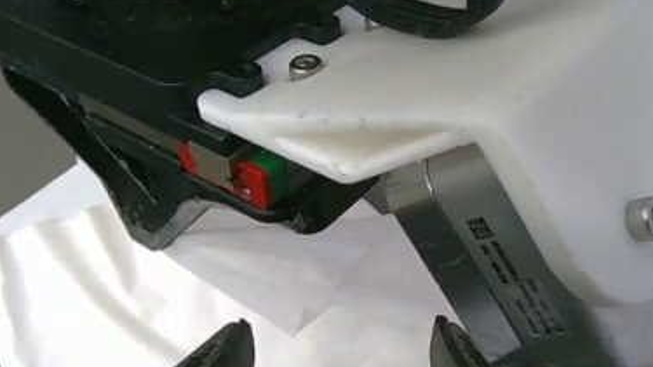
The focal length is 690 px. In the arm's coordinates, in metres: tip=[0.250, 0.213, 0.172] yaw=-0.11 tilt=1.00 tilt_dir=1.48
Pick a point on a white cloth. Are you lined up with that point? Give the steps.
White cloth: pixel (93, 313)
Spot straight below the gripper: (357, 339)
Error right in the picture ≈ -0.123 m
Error up in the picture ≈ 0.011 m
Picture right, in the arm's axes = (cos(yaw), sin(yaw)) = (cos(-0.11), sin(-0.11)) = (0.994, -0.110)
Picture up, in the arm's axes = (-sin(yaw), cos(yaw)) = (0.110, 0.994)
Move = error right × picture right + error up × picture up = -0.123 × (0.994, -0.110) + 0.011 × (0.110, 0.994) = (-0.121, 0.024) m
Target = tip + move = (0.250, 0.213) + (-0.121, 0.024) = (0.129, 0.237) m
Distance to move = √((-0.121)² + 0.024²) = 0.123 m
Lined up (within 0.02 m)? 0.123 ≥ 0.02, so no
